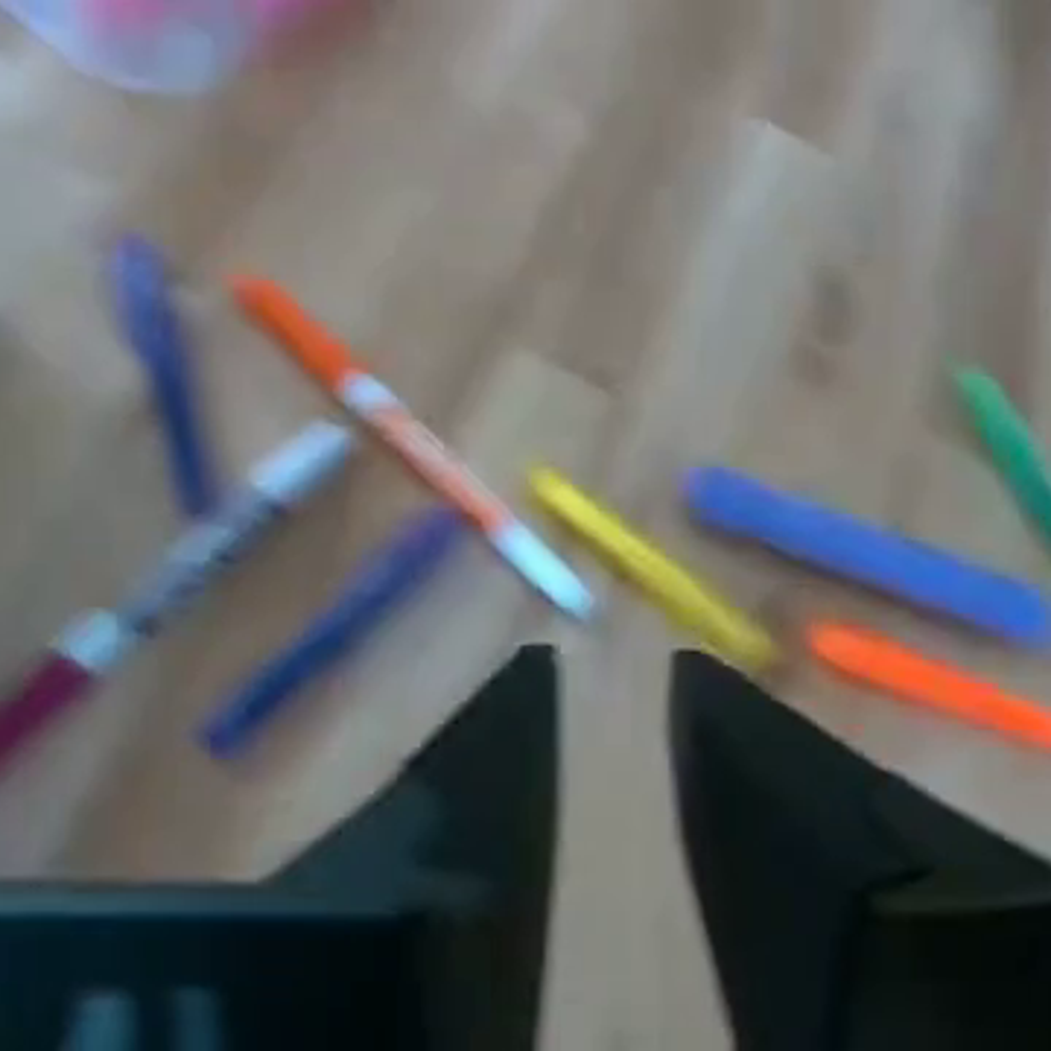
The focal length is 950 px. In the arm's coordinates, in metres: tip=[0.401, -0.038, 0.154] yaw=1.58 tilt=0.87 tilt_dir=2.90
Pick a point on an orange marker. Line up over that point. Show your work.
Orange marker: pixel (871, 658)
Spot straight below the gripper: (424, 871)
Offset right in the image ≈ 0.125 m
Offset up in the image ≈ 0.062 m
Image right, in the arm's axes = (cos(yaw), sin(yaw)) = (cos(1.58), sin(1.58)) = (-0.009, 1.000)
Image up, in the arm's axes = (-sin(yaw), cos(yaw)) = (-1.000, -0.009)
Move = offset right × image right + offset up × image up = 0.125 × (-0.009, 1.000) + 0.062 × (-1.000, -0.009) = (-0.063, 0.124) m
Target = tip + move = (0.401, -0.038) + (-0.063, 0.124) = (0.338, 0.086) m
Length of the move = √((-0.063)² + 0.124²) = 0.139 m
Already lined up (within 0.02 m)? 0.139 ≥ 0.02, so no
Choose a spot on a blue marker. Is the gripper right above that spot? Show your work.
Blue marker: pixel (404, 564)
Spot straight below the gripper: (424, 871)
Offset right in the image ≈ -0.012 m
Offset up in the image ≈ 0.076 m
Image right, in the arm's axes = (cos(yaw), sin(yaw)) = (cos(1.58), sin(1.58)) = (-0.009, 1.000)
Image up, in the arm's axes = (-sin(yaw), cos(yaw)) = (-1.000, -0.009)
Move = offset right × image right + offset up × image up = -0.012 × (-0.009, 1.000) + 0.076 × (-1.000, -0.009) = (-0.076, -0.013) m
Target = tip + move = (0.401, -0.038) + (-0.076, -0.013) = (0.325, -0.051) m
Length of the move = √((-0.076)² + (-0.013)²) = 0.077 m
Lined up (within 0.02 m)? 0.077 ≥ 0.02, so no
